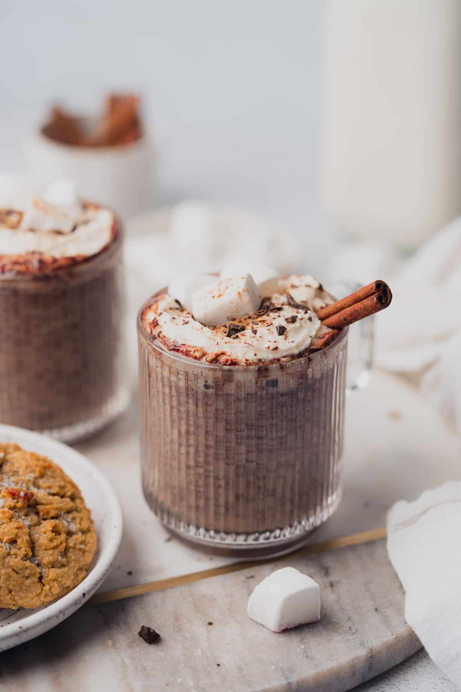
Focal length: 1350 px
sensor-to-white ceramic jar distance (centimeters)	83.2
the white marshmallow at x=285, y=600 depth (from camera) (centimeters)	47.6
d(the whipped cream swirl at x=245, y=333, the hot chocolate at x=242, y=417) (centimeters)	3.0
